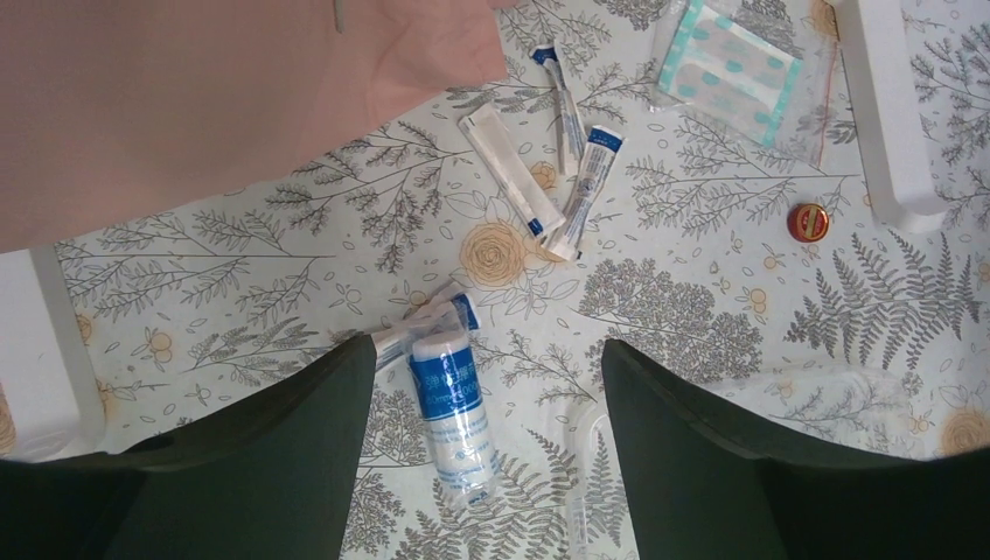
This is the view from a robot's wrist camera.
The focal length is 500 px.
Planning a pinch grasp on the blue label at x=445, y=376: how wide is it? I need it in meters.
0.033 m wide.
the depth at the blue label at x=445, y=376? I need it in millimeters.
About 262 mm.
